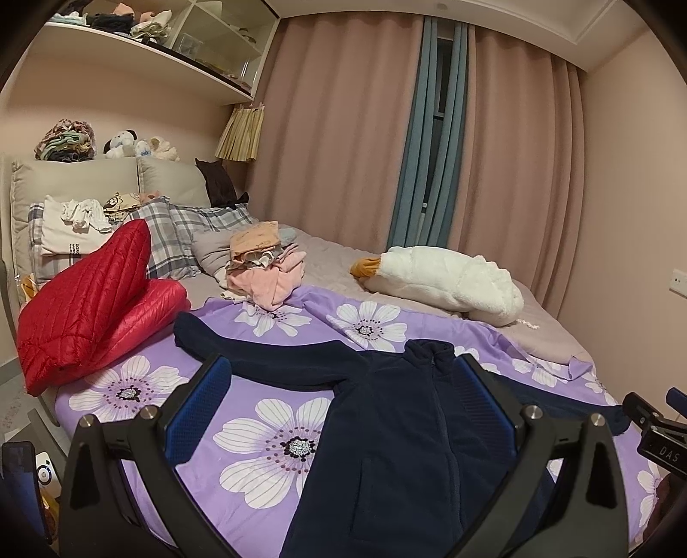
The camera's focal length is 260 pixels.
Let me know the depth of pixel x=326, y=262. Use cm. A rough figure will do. 116 cm
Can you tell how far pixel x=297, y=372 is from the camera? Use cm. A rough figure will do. 49 cm
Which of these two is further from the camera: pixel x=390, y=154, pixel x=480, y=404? pixel x=390, y=154
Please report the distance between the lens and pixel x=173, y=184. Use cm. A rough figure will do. 103 cm
